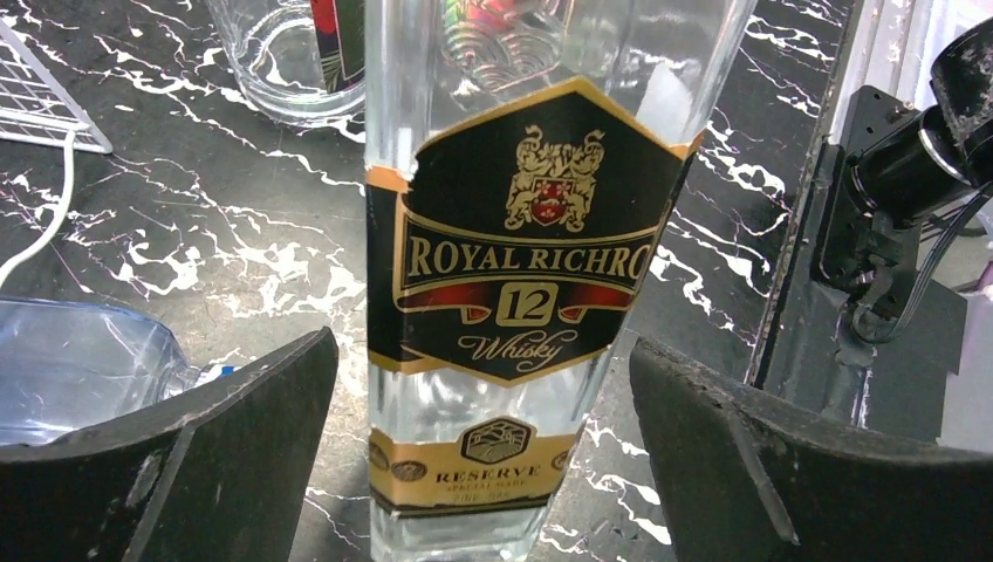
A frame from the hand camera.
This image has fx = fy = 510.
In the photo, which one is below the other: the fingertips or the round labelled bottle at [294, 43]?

the fingertips

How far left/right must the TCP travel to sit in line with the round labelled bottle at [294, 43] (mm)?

97 left

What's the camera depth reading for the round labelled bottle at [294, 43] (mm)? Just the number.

260

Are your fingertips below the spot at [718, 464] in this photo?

no

